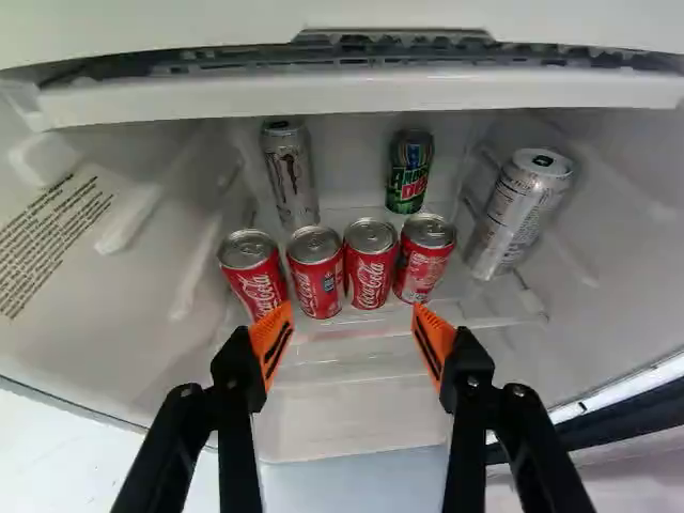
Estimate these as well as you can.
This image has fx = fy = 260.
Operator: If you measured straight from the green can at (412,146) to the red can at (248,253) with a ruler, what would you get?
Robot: 0.267 m.
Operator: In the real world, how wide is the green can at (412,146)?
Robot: 0.058 m.
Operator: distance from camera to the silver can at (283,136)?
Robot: 0.304 m.
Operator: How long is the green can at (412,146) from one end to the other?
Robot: 0.123 m.
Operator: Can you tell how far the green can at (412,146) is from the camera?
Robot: 0.358 m.
